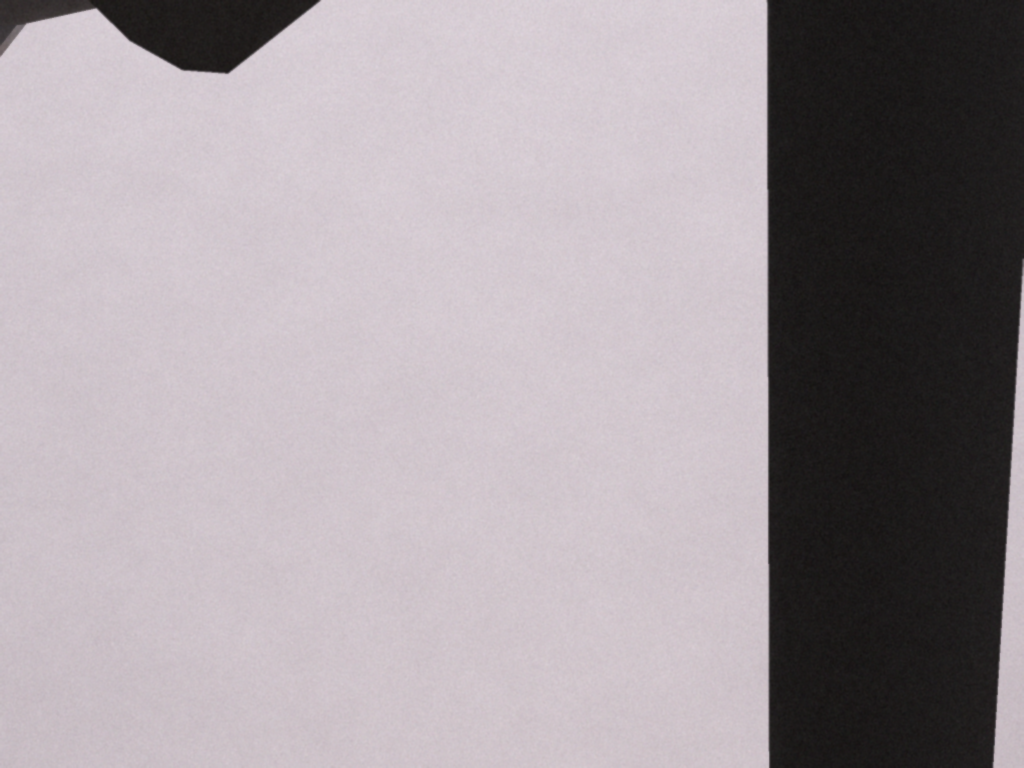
Question: how about the surface at (357, 438), is it farther than 20 ft from the camera
Answer: No

Question: Is the camera more than 2 ft away from the surface at (23, 21)?
Answer: Yes

Question: Estimate the camera's range to the surface at (134, 163).
Answer: 8.5 ft

Question: Is the gap between the camera and the surface at (741, 571) smaller than 5.6 ft?
Answer: No

Question: Report the depth value at the surface at (144, 94).
Answer: 8.6 ft

Question: In this photo, does the surface at (422, 174) lie less than 5 ft from the point the shot was taken from?
Answer: No

Question: From this vantage point, how far off is the surface at (1008, 570)?
Answer: 7.6 ft

